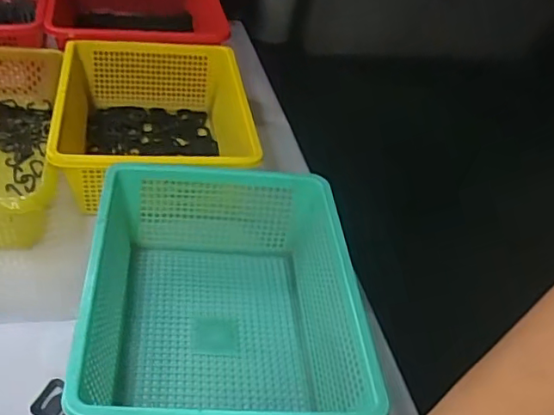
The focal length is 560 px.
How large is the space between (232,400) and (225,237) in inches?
7.79

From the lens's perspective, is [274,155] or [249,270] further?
[274,155]

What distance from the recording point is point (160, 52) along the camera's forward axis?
82.6 cm

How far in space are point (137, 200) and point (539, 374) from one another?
41.6 cm

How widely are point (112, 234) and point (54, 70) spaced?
1.220ft

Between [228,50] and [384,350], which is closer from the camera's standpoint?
[384,350]

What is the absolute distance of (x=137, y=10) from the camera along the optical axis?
1.088m

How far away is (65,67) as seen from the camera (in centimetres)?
74.5

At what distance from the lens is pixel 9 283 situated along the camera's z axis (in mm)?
566

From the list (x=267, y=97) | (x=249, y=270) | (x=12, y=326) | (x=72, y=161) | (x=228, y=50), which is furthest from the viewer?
(x=267, y=97)

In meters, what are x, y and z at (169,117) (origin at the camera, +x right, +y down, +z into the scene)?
(-0.162, -0.134, 0.837)

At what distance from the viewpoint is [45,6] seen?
105.9 cm

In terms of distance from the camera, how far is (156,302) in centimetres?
57.1

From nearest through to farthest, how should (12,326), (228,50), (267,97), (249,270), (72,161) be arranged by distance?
(12,326)
(72,161)
(249,270)
(228,50)
(267,97)

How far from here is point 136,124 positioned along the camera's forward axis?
0.814 meters

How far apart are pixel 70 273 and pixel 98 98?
323 millimetres

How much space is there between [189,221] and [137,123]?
0.258 meters

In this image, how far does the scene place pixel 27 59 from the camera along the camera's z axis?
0.768 metres

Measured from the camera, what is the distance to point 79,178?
60.5 centimetres

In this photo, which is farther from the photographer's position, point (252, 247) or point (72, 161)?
point (252, 247)

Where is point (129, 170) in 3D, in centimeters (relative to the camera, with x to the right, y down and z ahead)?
(-15.6, -3.9, 58.0)

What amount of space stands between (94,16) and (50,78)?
0.357 meters

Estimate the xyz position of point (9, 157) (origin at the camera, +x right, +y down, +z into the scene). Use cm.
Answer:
(-35.0, -6.6, 70.6)
